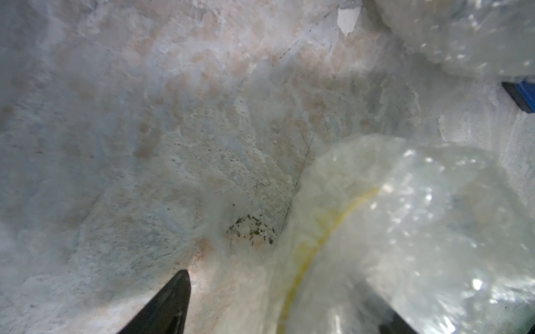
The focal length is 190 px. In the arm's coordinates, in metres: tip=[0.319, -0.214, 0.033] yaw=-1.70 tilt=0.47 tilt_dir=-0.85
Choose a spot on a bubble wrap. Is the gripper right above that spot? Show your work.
Bubble wrap: pixel (476, 36)
Spot straight below the gripper: (252, 249)
Gap right in the picture ~ 0.076 m
Gap up in the picture ~ 0.101 m
Picture right, in the arm's axes = (cos(yaw), sin(yaw)) = (cos(-1.70), sin(-1.70)) = (-0.129, -0.992)
Picture up, in the arm's axes = (-sin(yaw), cos(yaw)) = (0.992, -0.129)
Move = gap right * picture right + gap up * picture up = 0.076 * (-0.129, -0.992) + 0.101 * (0.992, -0.129) = (0.090, -0.088) m
Goal = tip + move = (0.319, -0.214) + (0.090, -0.088) = (0.409, -0.302) m
Length of the move = sqrt(0.090**2 + (-0.088)**2) = 0.126 m
Lined up (within 0.02 m)? 0.126 >= 0.02, so no
